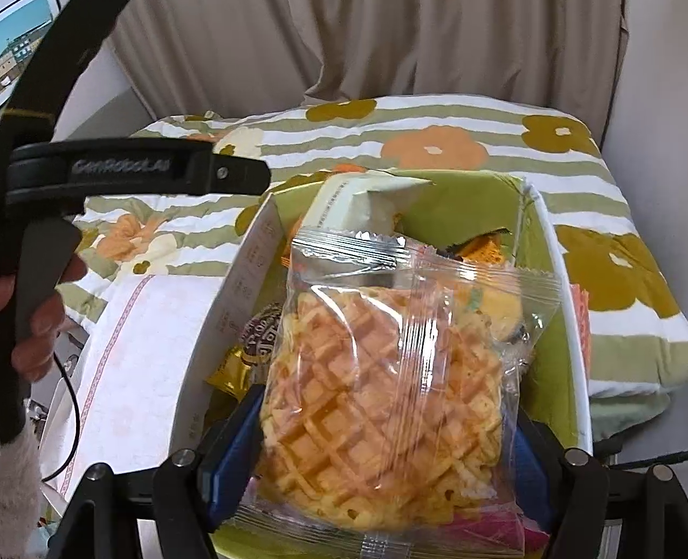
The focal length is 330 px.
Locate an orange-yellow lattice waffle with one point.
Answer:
(393,405)

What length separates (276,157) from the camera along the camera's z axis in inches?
39.13

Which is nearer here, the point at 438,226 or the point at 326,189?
the point at 326,189

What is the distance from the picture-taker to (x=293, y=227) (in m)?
0.323

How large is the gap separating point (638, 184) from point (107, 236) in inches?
68.34

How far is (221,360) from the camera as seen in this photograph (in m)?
0.231

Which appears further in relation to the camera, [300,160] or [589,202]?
[300,160]

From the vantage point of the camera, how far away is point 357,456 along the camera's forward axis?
90mm

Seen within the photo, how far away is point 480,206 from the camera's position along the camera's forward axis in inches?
11.15

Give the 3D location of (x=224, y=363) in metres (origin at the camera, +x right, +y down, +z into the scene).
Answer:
(-0.088, 0.059, 0.224)

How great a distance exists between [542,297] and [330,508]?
135 mm

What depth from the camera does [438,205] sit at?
0.290 metres

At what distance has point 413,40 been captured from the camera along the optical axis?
40.42 inches

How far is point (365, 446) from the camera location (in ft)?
0.298

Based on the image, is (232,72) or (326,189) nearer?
(326,189)

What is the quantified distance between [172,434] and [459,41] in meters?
1.370

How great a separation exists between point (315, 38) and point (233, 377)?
1.228 m

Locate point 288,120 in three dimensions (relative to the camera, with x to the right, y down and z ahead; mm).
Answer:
(-214, -585, 1109)
